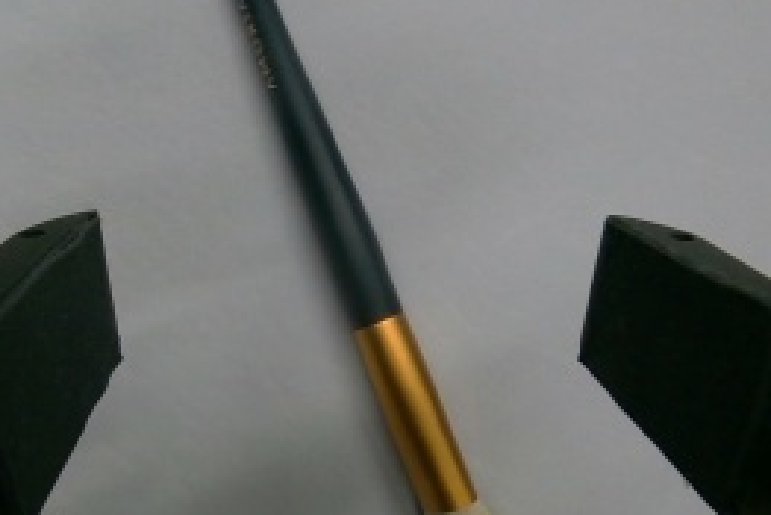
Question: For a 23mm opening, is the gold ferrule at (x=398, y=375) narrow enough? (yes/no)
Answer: yes

